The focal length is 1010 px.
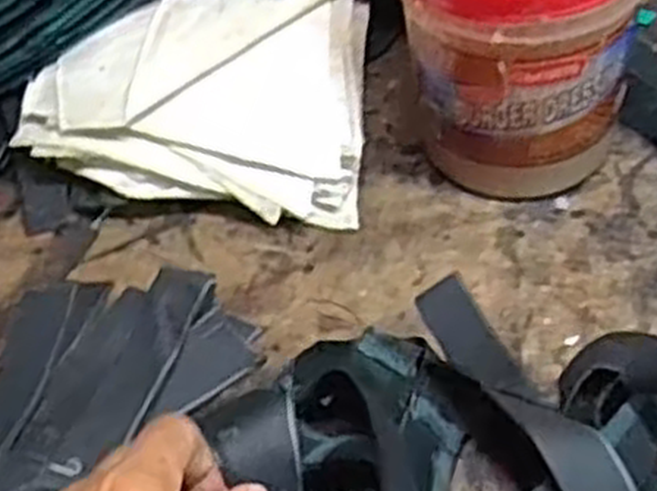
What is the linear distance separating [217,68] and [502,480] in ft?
0.847

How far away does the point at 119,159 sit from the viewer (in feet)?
1.742

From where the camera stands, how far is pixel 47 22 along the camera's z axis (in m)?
0.552

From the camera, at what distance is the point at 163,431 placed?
370 millimetres

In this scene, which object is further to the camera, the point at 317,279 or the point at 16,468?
the point at 317,279

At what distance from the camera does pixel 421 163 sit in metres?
0.552

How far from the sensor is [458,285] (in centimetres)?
49.2

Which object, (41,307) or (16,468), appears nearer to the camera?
(16,468)

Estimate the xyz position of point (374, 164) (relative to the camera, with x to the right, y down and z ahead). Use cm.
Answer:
(2.6, -4.5, 55.4)

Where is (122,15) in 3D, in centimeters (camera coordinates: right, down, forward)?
(-11.3, -12.7, 56.3)

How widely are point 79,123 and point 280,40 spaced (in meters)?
0.113

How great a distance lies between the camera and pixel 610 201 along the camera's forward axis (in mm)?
518

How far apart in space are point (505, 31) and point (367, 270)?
142mm

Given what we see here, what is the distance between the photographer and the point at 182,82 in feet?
1.740

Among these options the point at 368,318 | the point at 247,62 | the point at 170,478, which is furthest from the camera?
the point at 247,62

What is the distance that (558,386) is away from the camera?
446mm

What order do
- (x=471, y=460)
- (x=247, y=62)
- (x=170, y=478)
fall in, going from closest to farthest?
(x=170, y=478) < (x=471, y=460) < (x=247, y=62)

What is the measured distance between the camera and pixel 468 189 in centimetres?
53.6

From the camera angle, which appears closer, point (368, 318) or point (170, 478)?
point (170, 478)

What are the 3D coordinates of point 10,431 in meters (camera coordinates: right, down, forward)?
(-0.137, 0.081, 0.453)

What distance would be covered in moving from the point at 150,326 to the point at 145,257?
0.197ft

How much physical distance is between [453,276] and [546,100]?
9.7cm

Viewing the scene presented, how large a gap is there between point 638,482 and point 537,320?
0.379 ft
